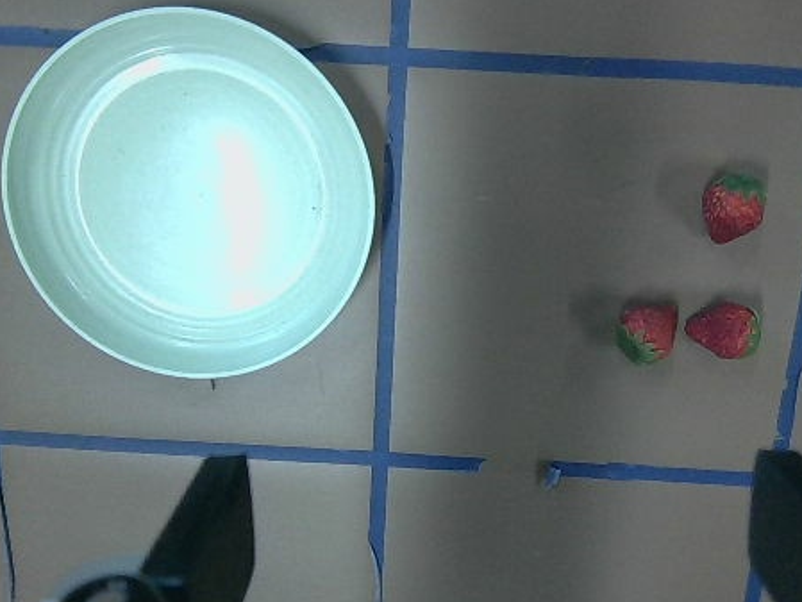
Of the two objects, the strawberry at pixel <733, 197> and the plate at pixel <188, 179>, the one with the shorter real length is the strawberry.
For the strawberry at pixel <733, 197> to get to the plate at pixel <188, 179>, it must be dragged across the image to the left.
